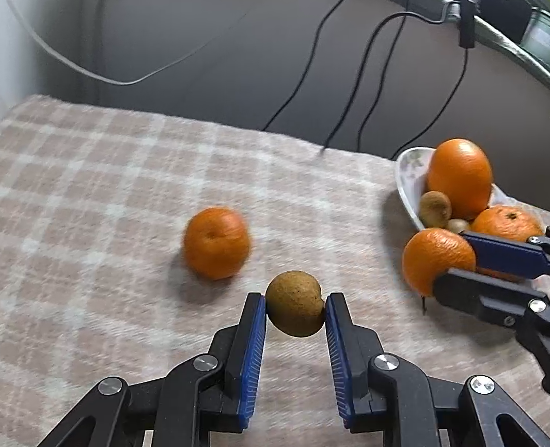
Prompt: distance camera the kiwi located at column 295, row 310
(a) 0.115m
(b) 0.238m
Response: (a) 0.115m

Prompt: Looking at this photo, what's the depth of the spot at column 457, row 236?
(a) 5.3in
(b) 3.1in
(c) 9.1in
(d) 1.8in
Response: (a) 5.3in

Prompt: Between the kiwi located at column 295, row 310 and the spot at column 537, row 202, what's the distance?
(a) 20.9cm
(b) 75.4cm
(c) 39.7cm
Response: (b) 75.4cm

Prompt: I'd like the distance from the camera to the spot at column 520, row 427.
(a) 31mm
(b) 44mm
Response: (b) 44mm

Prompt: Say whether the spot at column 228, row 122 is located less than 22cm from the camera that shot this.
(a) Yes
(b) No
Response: (b) No

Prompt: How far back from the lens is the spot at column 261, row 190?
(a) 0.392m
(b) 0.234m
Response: (b) 0.234m

